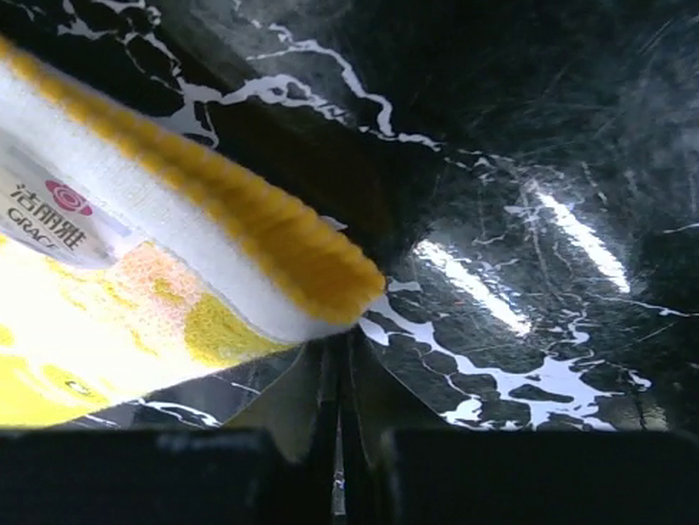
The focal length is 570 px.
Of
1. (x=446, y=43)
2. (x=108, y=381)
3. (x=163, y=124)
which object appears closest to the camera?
(x=446, y=43)

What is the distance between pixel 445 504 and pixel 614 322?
11.2cm

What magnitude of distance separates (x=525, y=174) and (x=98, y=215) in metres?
0.078

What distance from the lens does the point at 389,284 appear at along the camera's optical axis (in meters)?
0.131

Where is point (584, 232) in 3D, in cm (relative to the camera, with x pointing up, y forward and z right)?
(0.6, 10.7, 4.4)

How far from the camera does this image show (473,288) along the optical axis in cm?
12.7

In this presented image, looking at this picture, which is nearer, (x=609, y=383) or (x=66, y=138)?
(x=66, y=138)

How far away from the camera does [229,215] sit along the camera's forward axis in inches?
3.86

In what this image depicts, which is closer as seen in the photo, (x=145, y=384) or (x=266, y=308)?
(x=266, y=308)

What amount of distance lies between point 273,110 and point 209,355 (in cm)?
7.3

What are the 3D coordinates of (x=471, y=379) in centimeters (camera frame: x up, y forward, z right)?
(-3.3, 16.2, 3.5)

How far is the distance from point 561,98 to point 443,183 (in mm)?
25

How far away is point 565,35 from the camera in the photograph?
0.076 meters

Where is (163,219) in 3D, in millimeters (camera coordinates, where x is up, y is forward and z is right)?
(7, 95, -32)

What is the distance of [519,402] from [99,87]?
5.48 inches

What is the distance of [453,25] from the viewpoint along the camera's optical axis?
0.078 m

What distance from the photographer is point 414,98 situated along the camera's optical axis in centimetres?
8.9

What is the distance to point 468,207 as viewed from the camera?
0.350ft

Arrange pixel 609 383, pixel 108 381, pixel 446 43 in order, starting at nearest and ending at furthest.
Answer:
pixel 446 43 < pixel 609 383 < pixel 108 381

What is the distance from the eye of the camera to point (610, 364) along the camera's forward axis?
14.3 cm

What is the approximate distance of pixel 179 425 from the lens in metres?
0.238

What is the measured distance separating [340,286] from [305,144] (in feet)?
0.091

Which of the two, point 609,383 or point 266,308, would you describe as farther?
point 609,383
